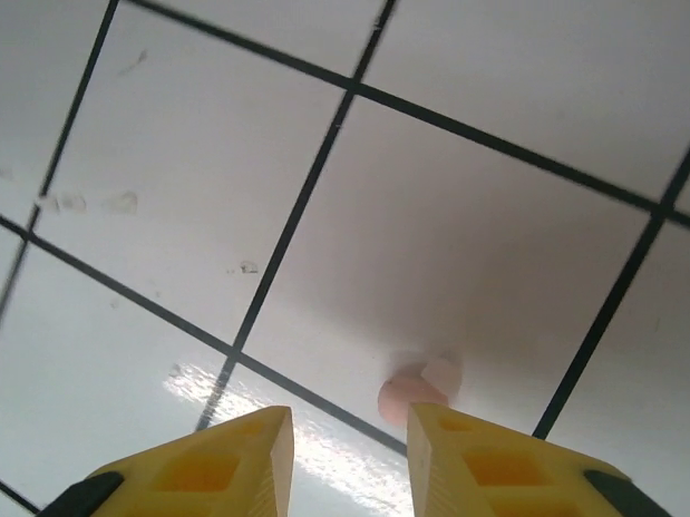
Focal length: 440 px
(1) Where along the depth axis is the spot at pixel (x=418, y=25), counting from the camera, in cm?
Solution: 14.0 centimetres
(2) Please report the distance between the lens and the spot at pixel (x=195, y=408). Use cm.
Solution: 15.8 centimetres
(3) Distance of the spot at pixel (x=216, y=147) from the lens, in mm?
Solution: 155 millimetres
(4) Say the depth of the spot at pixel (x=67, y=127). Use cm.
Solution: 16.9 centimetres
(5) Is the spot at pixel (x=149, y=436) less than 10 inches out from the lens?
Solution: yes
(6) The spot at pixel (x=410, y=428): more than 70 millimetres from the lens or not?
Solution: yes
